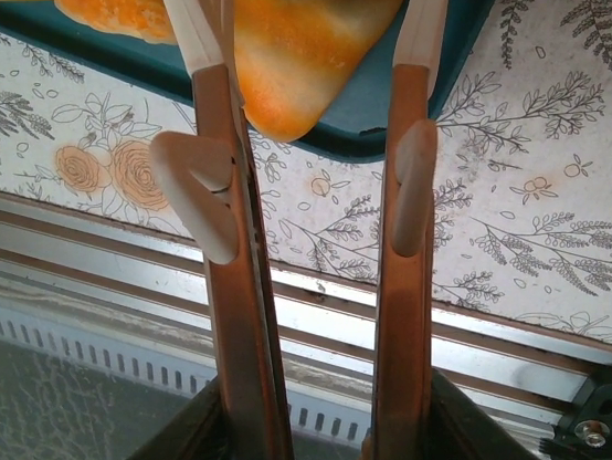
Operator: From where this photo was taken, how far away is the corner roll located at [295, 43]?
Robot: approx. 14.2 centimeters
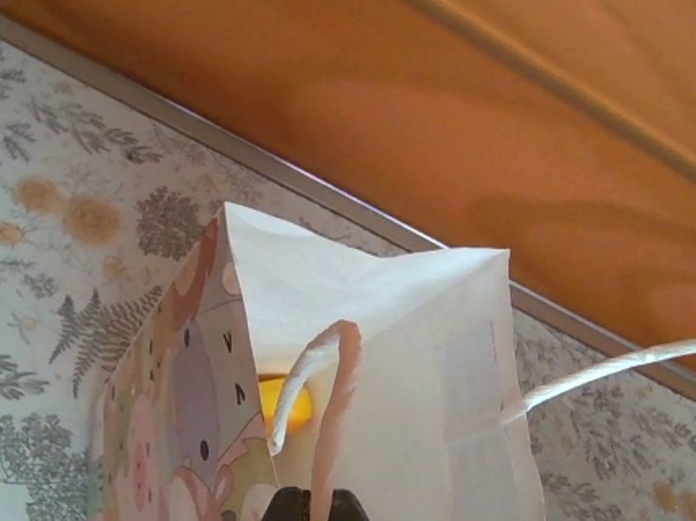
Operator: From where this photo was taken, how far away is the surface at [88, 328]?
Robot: approx. 41.3 centimeters
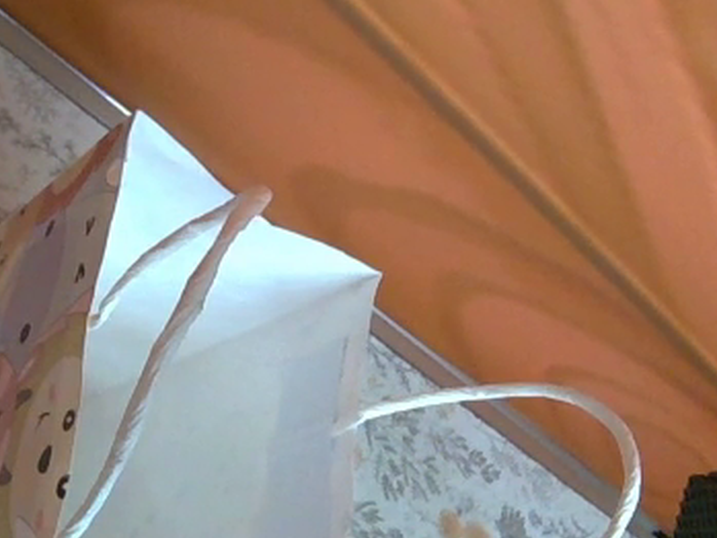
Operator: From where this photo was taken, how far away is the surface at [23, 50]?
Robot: approx. 53.7 centimeters
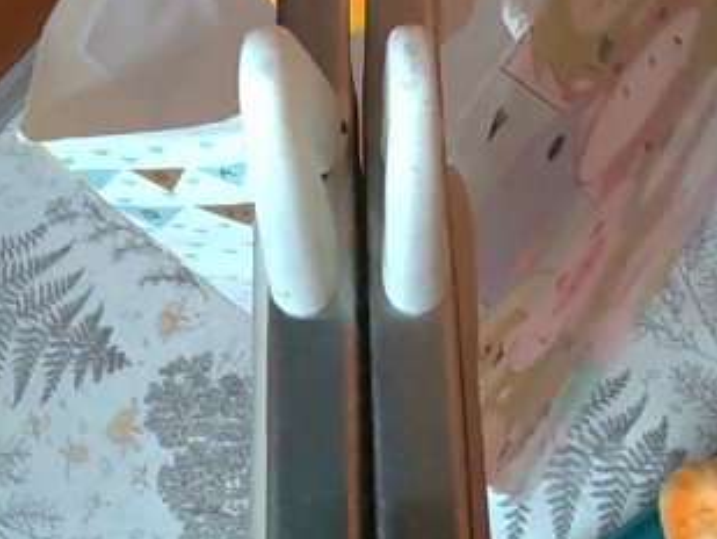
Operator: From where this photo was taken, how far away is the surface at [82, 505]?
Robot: approx. 44.4 centimeters
